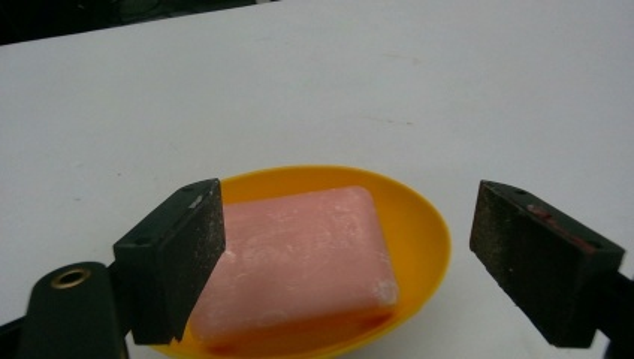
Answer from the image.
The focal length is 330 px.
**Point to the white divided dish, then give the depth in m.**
No white divided dish visible

**Compute the depth of the surface at (455, 326) in camera coordinates. [m] Digits only.**
0.160

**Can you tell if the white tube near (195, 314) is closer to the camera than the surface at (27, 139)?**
Can't see any white tube

